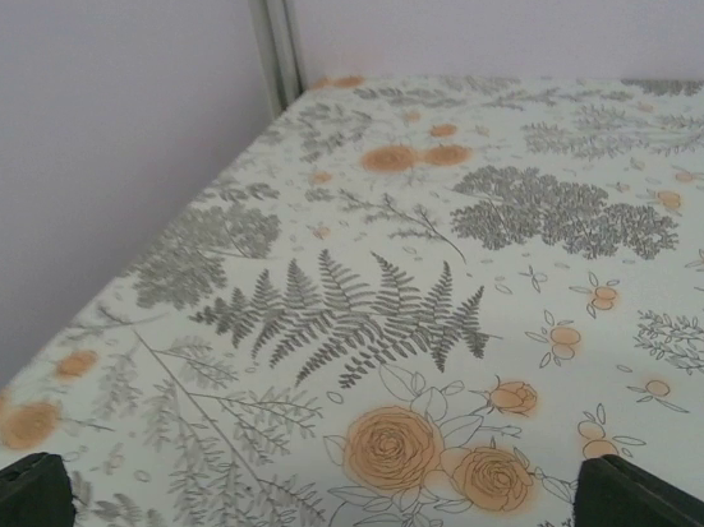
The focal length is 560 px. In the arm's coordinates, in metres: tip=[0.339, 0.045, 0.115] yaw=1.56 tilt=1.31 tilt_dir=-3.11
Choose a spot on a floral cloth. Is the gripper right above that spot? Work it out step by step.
Floral cloth: at (500, 277)
Where the gripper would land: below the picture
Gap right in the picture ≈ 0.078 m
Gap up in the picture ≈ 0.177 m
Picture right, in the arm's axes = (cos(yaw), sin(yaw)) = (cos(1.56), sin(1.56)) = (0.011, 1.000)
Picture up, in the arm's axes = (-sin(yaw), cos(yaw)) = (-1.000, 0.011)
Move = gap right × picture right + gap up × picture up = 0.078 × (0.011, 1.000) + 0.177 × (-1.000, 0.011) = (-0.176, 0.080) m
Target = tip + move = (0.339, 0.045) + (-0.176, 0.080) = (0.163, 0.125) m
Distance to move = √((-0.176)² + 0.080²) = 0.193 m
Lined up (within 0.02 m)? 0.193 ≥ 0.02, so no
